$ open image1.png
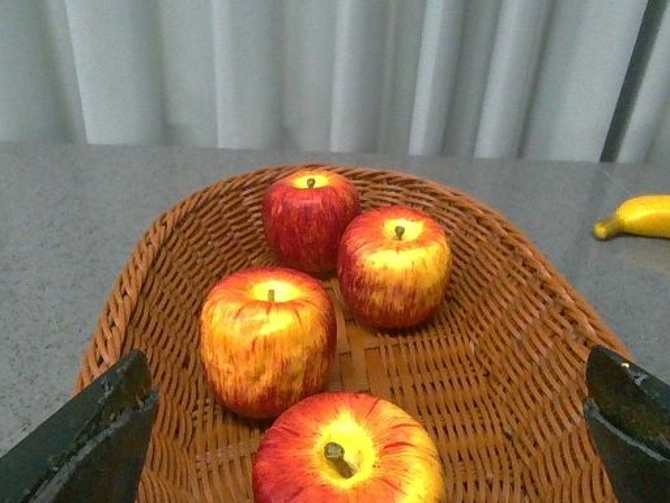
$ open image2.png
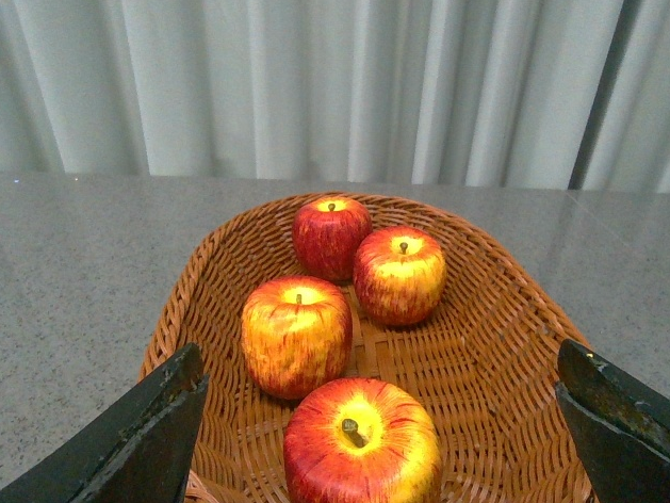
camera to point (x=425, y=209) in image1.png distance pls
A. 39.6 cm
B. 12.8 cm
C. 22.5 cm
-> A
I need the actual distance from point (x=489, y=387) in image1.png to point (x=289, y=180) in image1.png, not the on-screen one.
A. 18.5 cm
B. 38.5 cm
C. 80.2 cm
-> A
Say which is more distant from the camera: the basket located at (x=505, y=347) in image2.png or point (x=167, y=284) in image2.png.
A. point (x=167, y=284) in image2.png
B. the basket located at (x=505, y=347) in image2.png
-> A
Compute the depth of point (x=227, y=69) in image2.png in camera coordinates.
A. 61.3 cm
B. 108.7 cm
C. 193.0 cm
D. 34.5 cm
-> A
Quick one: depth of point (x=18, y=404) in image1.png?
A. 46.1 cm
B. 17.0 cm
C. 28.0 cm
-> C
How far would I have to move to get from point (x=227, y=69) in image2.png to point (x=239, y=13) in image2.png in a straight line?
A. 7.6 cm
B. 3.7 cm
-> A
